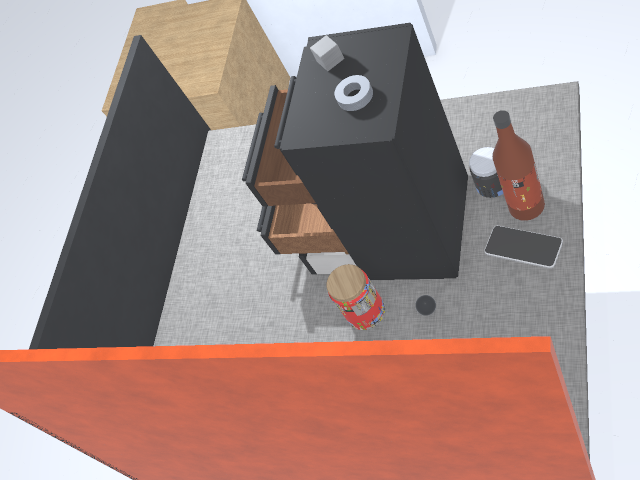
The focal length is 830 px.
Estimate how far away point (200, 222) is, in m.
2.076
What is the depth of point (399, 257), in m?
1.697
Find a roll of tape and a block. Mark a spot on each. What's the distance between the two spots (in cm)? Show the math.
Roll of tape: at (356, 99), depth ~ 141.0 cm
Block: at (327, 53), depth ~ 147.1 cm
Offset in the image plane ~ 10.4 cm
Depth offset = 147.1 - 141.0 = 6.1 cm
Straight-line distance = sqrt(offset in the image plane**2 + depth offset**2) = sqrt(10.4**2 + 6.1**2) = 12.1 cm
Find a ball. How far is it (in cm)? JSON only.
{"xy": [425, 305], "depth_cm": 168.0}
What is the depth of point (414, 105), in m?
1.478
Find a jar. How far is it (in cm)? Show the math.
Location: (485, 173)
Opposite edges: (479, 149), (490, 197)
Size in the image = sqrt((490 - 479)**2 + (197 - 149)**2) = 49 px
Actual size ~ 10.7 cm
Depth = focal length * actual size / size in the image = 830 * 10.7 / 49 = 181.2 cm
